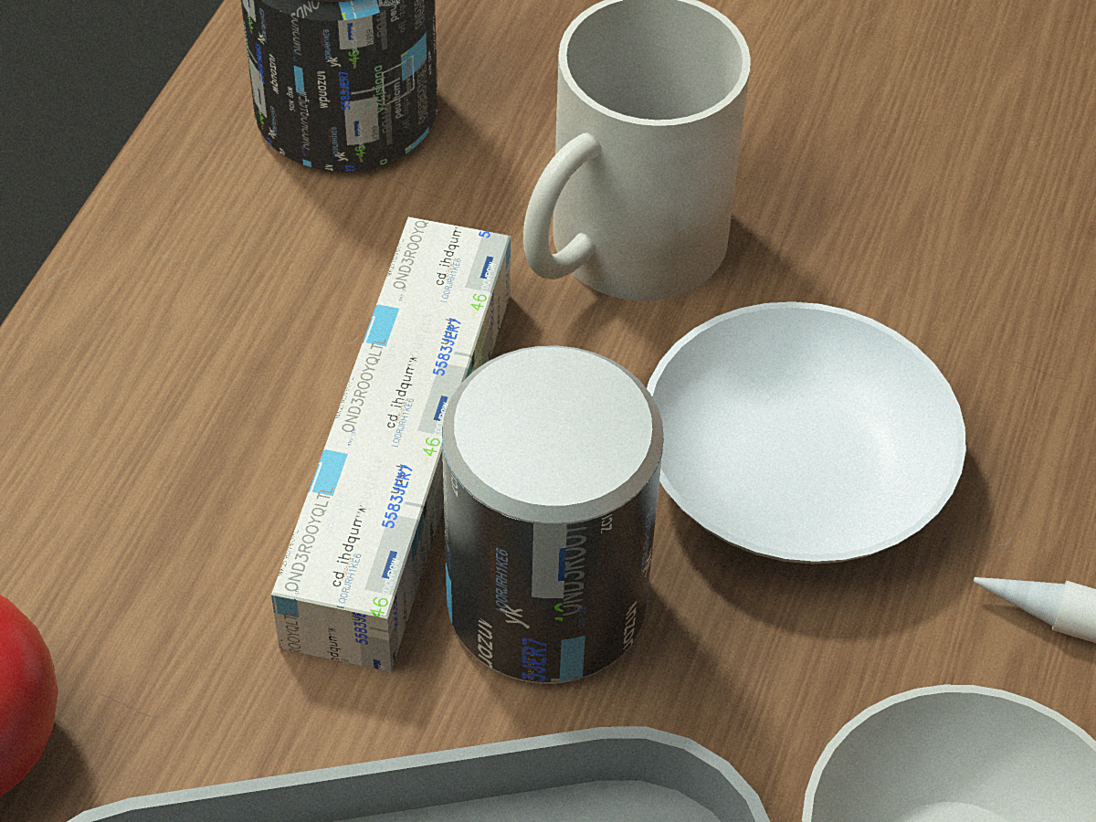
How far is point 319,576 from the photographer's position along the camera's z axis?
781mm

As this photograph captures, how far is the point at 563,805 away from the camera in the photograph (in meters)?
0.767

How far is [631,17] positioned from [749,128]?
11.2 cm

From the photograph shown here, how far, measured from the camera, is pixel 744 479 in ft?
2.797

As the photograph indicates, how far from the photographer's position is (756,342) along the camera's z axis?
87.8 centimetres

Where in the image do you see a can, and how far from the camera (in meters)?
(550, 511), 0.714 meters

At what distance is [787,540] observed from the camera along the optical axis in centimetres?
83.3

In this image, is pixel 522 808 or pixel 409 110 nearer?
pixel 522 808

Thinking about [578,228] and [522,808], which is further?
[578,228]

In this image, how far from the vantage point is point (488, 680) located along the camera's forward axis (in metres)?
0.800

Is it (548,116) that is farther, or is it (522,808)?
(548,116)

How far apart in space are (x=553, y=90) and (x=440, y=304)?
6.61 inches

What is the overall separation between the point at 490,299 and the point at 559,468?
15.6 cm

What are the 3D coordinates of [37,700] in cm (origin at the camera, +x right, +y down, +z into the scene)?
(-17.0, 9.6, 73.5)

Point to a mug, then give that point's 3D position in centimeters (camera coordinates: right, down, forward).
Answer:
[637, 172], at (3.4, -9.2, 85.2)

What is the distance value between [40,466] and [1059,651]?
393mm

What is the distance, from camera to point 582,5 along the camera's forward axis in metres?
1.020

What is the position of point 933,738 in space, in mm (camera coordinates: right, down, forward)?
(134, 114, 766)

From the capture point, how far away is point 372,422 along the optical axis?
82.3 centimetres
